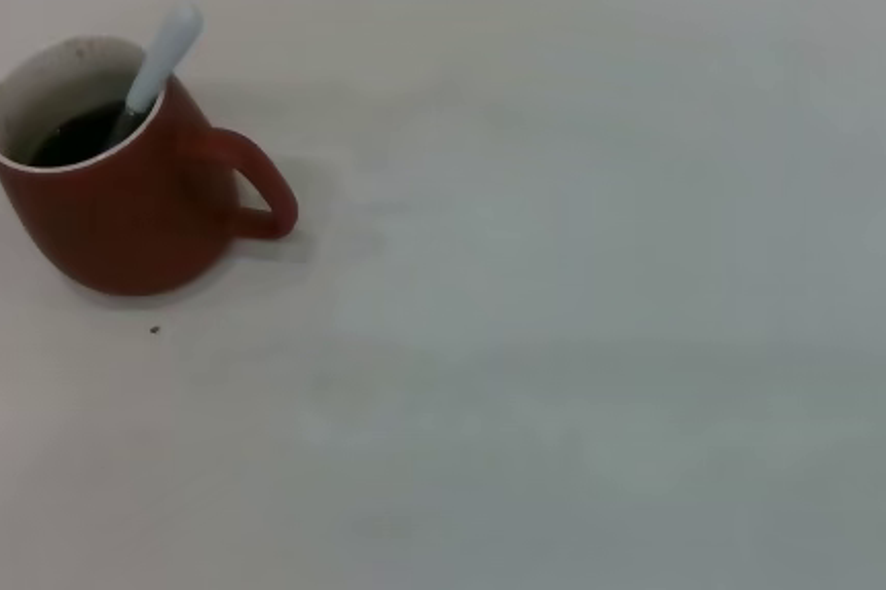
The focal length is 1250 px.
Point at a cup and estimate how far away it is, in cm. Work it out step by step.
Position in the image: (122, 192)
Endpoints: (45, 254), (196, 103)
Apparent span = sqrt((196 - 45)**2 + (254 - 103)**2) = 214 px
Real span ~ 9.4 cm
Distance = focal length * real span / apparent span = 1250 * 9.4 / 214 = 54.9 cm
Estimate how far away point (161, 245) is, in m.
0.55
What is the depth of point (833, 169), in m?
0.60
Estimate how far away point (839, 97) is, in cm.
62.3
